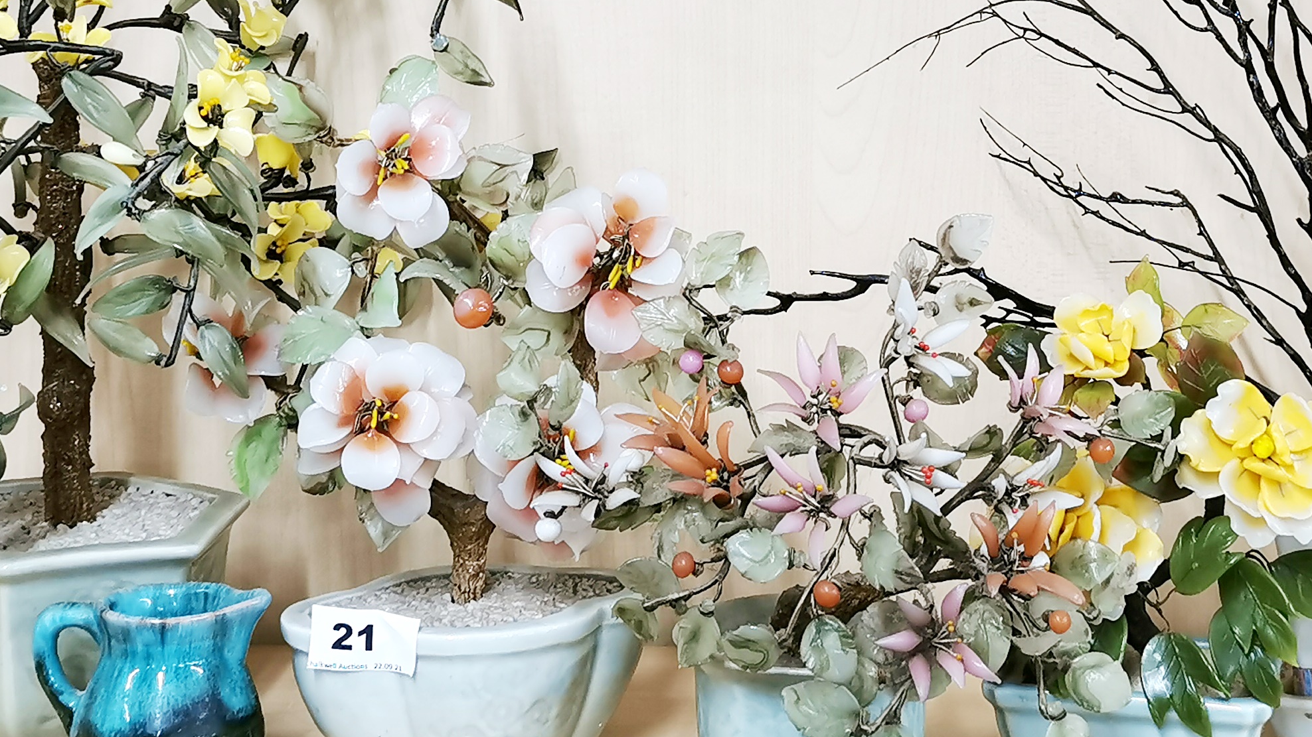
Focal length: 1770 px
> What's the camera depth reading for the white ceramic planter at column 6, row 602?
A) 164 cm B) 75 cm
B
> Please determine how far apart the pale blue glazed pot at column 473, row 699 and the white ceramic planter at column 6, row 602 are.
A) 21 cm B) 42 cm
A
